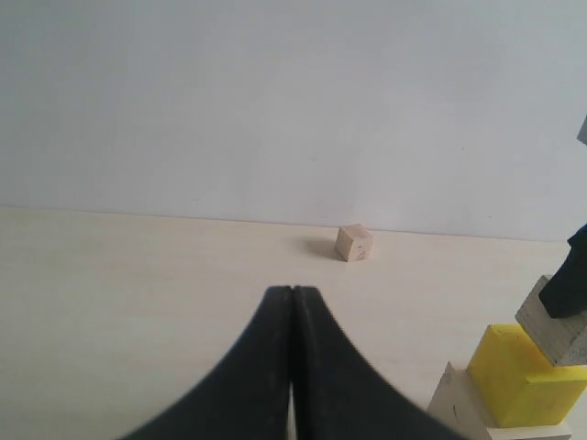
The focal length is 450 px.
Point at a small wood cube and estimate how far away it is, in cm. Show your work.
Pixel: (353, 240)
Edges: (336, 242), (372, 242)
Apparent size = 372 - 336 = 36 px
Physical size ~ 5.6 cm
Depth = focal length * physical size / apparent size = 450 * 5.6 / 36 = 70.0 cm
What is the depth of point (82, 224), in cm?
67.4
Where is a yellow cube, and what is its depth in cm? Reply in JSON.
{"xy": [526, 391], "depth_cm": 35.3}
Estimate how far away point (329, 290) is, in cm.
62.4
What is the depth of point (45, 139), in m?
0.638
